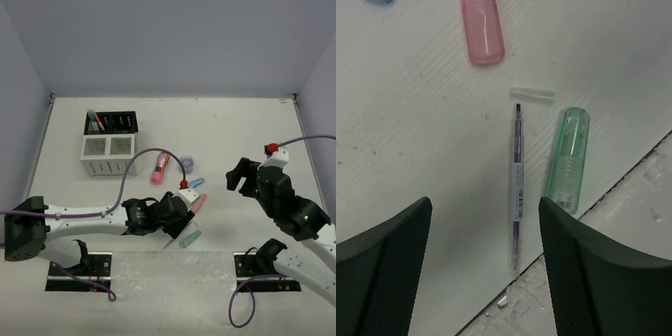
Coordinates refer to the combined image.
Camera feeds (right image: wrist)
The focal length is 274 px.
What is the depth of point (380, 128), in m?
0.214
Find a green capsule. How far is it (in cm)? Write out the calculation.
Position in the image: (567, 159)
Edge pixels: (551, 156), (584, 162)
Size in pixels = sqrt((584 - 551)^2 + (162 - 156)^2) = 34 px
True size ≈ 2.6 cm
Distance from the camera = focal length * true size / size in pixels = 274 * 2.6 / 34 = 21.0 cm
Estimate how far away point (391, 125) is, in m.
0.213
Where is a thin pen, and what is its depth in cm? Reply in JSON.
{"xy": [517, 188], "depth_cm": 22.1}
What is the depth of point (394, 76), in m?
0.207
